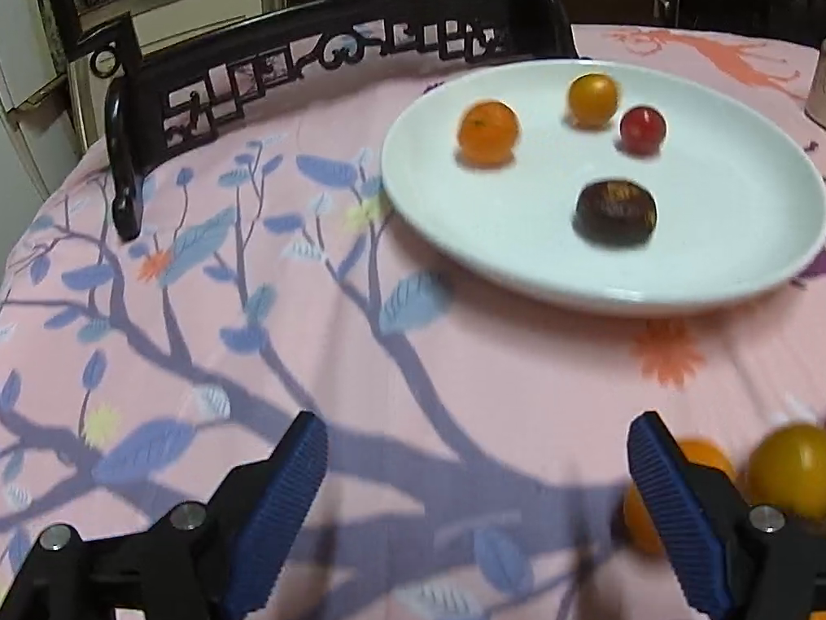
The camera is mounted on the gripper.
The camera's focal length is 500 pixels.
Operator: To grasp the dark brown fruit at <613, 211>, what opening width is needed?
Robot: 0.040 m.
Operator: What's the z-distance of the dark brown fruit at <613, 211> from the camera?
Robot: 0.229 m.
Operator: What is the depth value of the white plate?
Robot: 0.272 m.
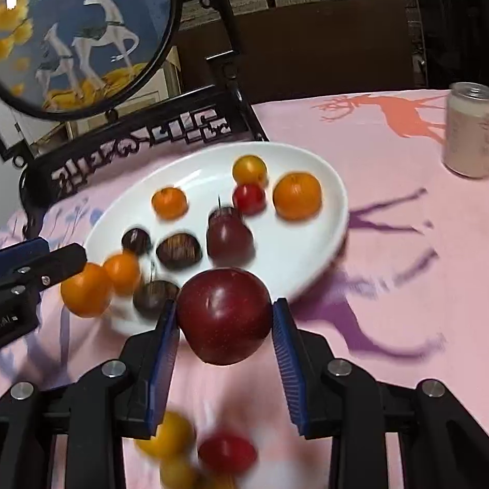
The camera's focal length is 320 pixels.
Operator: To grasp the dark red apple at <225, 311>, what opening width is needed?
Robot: 0.036 m.
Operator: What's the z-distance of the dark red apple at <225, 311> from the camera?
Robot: 0.110 m.
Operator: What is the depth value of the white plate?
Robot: 0.258 m.
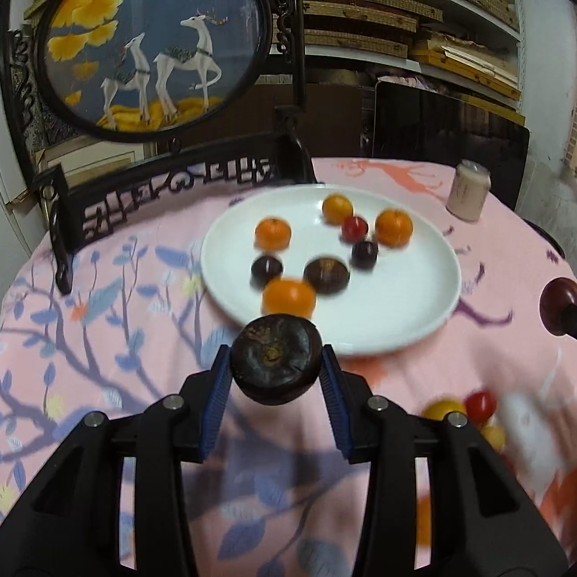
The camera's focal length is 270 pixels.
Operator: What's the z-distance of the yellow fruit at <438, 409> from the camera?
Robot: 0.134 m.
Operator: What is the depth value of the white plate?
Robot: 0.227 m.
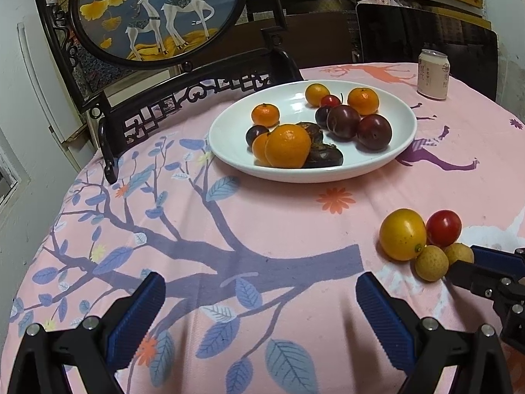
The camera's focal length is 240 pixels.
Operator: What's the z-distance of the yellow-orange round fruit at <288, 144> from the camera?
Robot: 0.184 m.
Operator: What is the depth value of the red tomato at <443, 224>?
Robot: 0.136 m.
